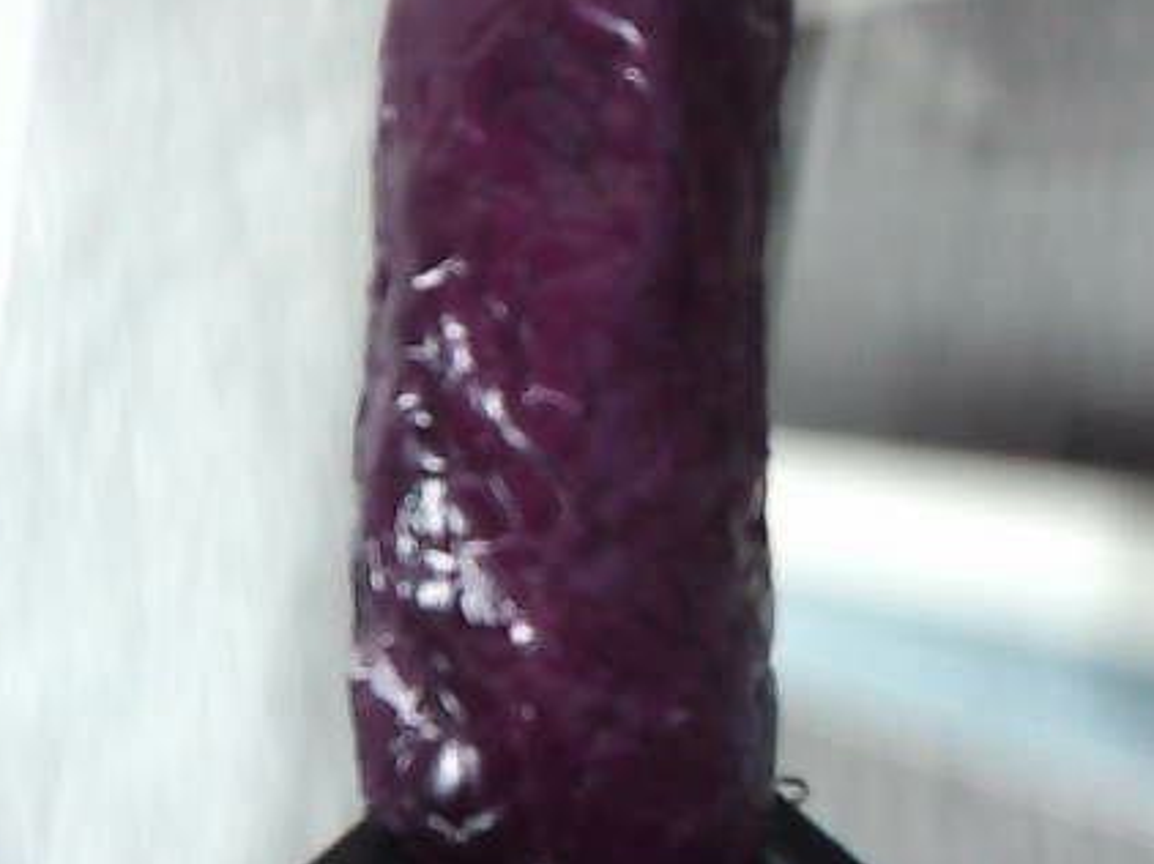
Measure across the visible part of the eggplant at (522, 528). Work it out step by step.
True span ≈ 3.4 cm
Endpoints: (360, 525), (767, 535)
Apparent span = √((767 - 360)² + (535 - 525)²) = 407 px
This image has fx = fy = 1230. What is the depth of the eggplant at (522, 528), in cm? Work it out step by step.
Depth = focal length · true span / apparent span = 1230 · 3.4 / 407 = 10.3 cm
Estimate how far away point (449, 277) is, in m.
0.10
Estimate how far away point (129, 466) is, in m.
0.58
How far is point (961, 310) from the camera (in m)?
0.26
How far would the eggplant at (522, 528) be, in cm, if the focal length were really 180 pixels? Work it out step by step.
Depth = focal length · true span / apparent span = 180 · 3.4 / 407 = 1.5 cm
